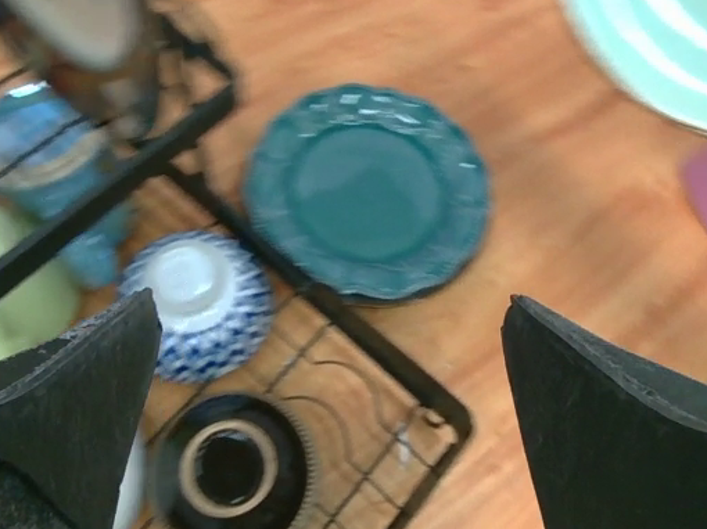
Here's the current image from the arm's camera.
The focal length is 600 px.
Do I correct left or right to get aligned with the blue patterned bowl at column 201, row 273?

Left

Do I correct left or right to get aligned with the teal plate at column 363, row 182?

Right

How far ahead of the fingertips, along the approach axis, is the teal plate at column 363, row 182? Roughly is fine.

Roughly 287 mm

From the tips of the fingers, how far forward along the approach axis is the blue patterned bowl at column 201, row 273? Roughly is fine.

Roughly 156 mm

